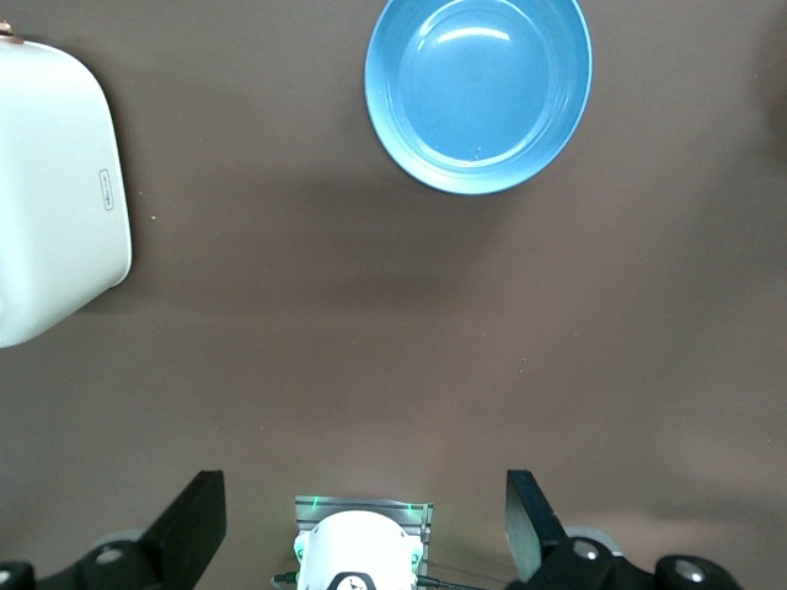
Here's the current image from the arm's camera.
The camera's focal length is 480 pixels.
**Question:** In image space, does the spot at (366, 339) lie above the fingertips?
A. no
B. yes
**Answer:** B. yes

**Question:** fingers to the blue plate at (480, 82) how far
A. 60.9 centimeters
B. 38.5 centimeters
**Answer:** B. 38.5 centimeters

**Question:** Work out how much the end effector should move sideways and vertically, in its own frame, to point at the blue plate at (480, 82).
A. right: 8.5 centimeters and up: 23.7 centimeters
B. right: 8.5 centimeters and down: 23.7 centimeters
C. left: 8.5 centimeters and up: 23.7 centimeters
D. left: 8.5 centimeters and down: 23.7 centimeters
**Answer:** A. right: 8.5 centimeters and up: 23.7 centimeters

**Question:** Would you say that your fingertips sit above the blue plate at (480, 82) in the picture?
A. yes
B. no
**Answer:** B. no

